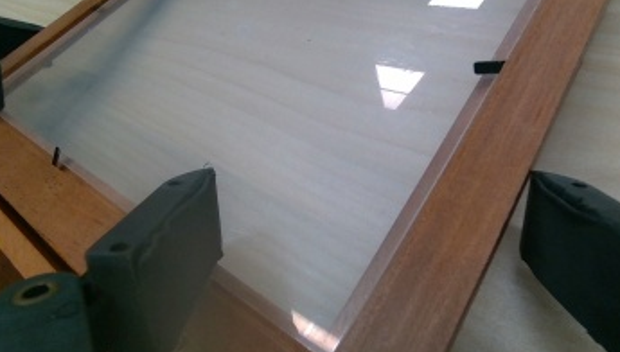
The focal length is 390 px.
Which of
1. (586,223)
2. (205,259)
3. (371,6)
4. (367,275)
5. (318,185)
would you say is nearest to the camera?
(586,223)

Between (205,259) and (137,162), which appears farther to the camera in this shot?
(137,162)

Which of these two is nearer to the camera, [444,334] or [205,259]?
[444,334]

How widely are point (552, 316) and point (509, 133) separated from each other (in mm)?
56

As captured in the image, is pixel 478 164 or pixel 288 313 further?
pixel 288 313

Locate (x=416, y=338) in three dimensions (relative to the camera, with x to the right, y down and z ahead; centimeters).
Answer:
(1.9, 2.9, 7.0)

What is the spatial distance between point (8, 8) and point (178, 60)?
0.861 feet

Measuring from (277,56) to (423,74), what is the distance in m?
0.075

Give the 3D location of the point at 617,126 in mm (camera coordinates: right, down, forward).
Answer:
(96, -15, 115)

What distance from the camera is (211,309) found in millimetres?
89

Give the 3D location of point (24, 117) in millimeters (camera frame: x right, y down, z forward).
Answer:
(-187, -38, 267)

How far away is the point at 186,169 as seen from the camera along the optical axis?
0.185 meters

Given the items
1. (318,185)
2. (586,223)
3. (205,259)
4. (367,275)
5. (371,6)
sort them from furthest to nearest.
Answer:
(371,6) > (318,185) > (367,275) > (205,259) > (586,223)

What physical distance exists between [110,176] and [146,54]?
83 mm

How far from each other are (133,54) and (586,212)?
25.4 centimetres

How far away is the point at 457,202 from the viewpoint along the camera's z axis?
78 mm

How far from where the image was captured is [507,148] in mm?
81

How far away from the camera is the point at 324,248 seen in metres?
0.139

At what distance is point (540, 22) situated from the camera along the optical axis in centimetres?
9.6

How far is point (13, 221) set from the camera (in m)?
0.116

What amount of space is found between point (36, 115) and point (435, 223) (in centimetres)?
27.6

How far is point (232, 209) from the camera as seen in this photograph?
0.536 ft

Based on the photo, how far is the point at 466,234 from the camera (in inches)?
2.94
